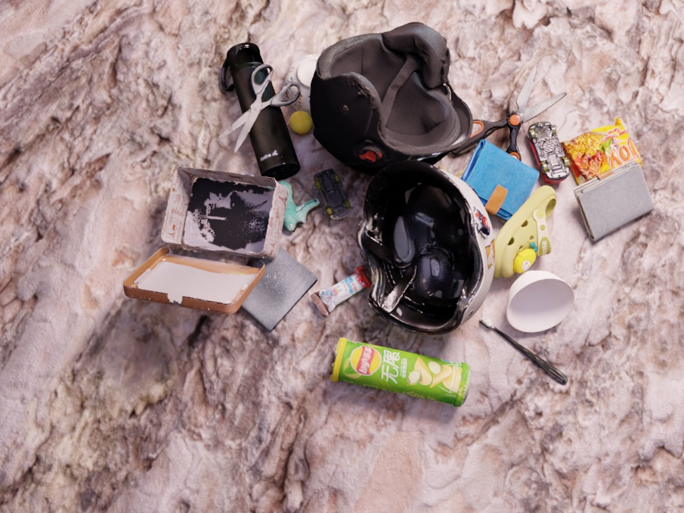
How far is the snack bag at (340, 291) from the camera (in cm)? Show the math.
Edge pixels: (316, 307), (368, 275)
Actual size parallel to the image plane: about 10.2 cm
Size in pixels = sqrt((368 - 316)^2 + (307 - 275)^2) = 61 px
Focal length: about 690 px
Depth = focal length * actual size / size in pixels = 690 * 10.2 / 61 = 115.4 cm
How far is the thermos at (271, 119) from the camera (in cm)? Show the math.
Edge pixels: (232, 47), (291, 177)
Actual size parallel to the image plane: about 24.9 cm
Size in pixels = sqrt((291 - 232)^2 + (177 - 47)^2) = 143 px
Depth = focal length * actual size / size in pixels = 690 * 24.9 / 143 = 120.1 cm
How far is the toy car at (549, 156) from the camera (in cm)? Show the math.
Edge pixels: (536, 122), (560, 182)
Actual size parallel to the image plane: about 11.6 cm
Size in pixels = sqrt((560 - 536)^2 + (182 - 122)^2) = 65 px
Depth = focal length * actual size / size in pixels = 690 * 11.6 / 65 = 123.1 cm
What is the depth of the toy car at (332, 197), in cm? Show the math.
Edge pixels: (323, 170), (342, 219)
Actual size parallel to the image plane: about 9.1 cm
Size in pixels = sqrt((342 - 323)^2 + (219 - 170)^2) = 53 px
Depth = focal length * actual size / size in pixels = 690 * 9.1 / 53 = 118.5 cm
